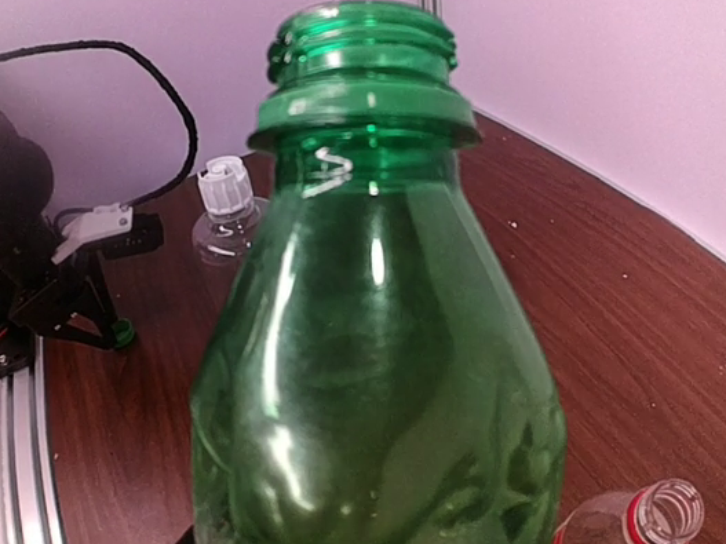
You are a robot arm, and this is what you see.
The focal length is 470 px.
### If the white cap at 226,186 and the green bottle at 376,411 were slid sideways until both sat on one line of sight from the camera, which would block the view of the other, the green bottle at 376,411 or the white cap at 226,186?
the green bottle

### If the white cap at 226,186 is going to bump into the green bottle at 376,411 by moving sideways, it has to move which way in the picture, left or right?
right

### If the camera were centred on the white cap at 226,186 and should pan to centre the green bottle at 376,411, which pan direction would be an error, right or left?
left

